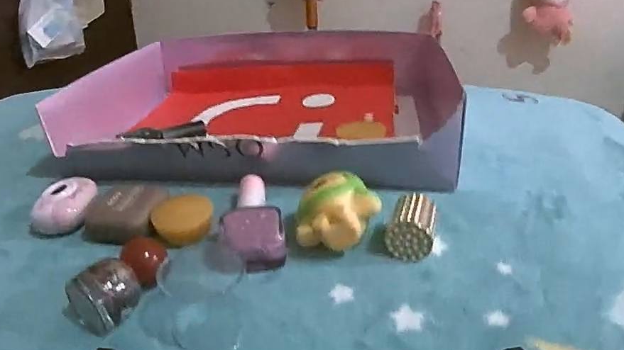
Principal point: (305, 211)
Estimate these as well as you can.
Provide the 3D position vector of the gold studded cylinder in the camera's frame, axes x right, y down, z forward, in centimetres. (5.2, 0.1, 21.4)
